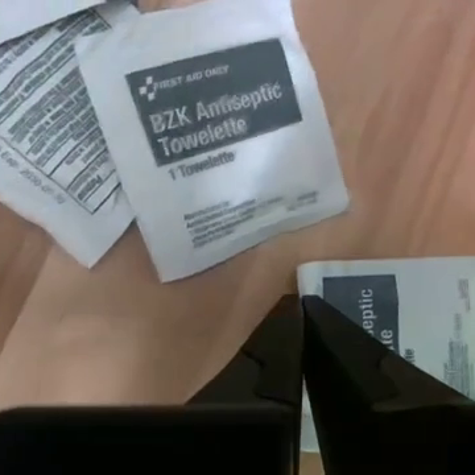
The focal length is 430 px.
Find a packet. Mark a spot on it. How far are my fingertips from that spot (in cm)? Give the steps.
Where the fingertips would meet: at (306, 311), depth ≈ 10.9 cm
Packet: at (199, 77), depth ≈ 9.9 cm
Forward = object depth - fingertip depth = 9.9 - 10.9 = -1.0 cm
Right of the fingertips ≈ -2.5 cm
Down from the fingertips ≈ -5.6 cm
Total distance = sqrt(forward^2 + right^2 + down^2) = sqrt((-1.0)^2 + (-2.5)^2 + (-5.6)^2) = 6.2 cm
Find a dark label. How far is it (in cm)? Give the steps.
Pixel: (214, 99)
Opposite edges: (143, 121), (290, 73)
Apparent size = sqrt((290 - 143)^2 + (121 - 73)^2) = 155 px
Real size ≈ 3.7 cm
Depth = focal length * real size / apparent size = 430 * 3.7 / 155 = 10.3 cm
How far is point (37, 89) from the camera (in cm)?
9.0
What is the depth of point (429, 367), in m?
0.118
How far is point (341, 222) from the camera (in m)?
0.113
